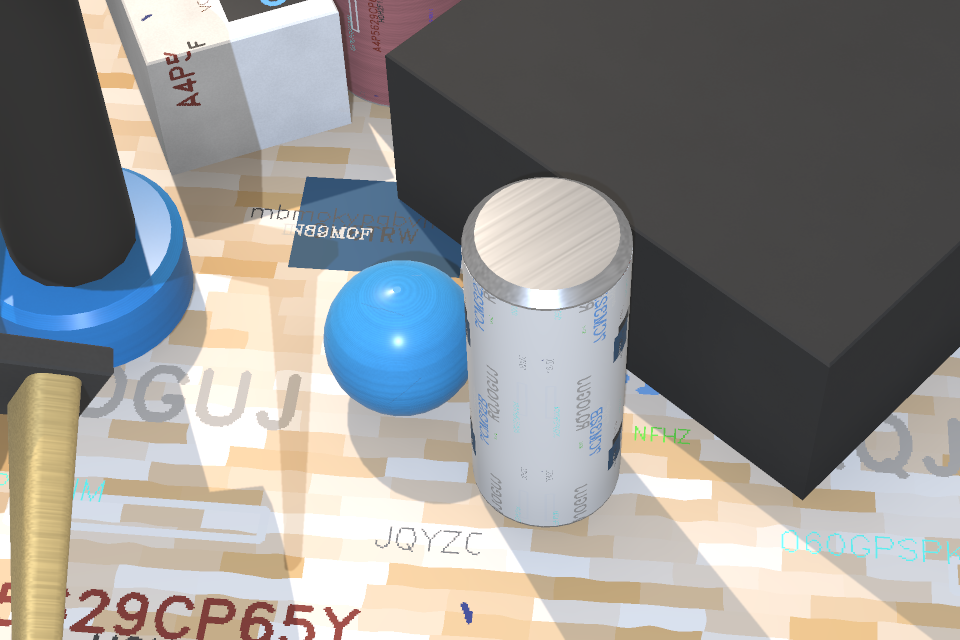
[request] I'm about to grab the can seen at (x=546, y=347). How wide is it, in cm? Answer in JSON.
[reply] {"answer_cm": 5.1}
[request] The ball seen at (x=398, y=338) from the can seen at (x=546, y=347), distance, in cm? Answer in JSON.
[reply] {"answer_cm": 9.2}
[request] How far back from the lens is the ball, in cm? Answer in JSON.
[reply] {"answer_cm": 67.2}
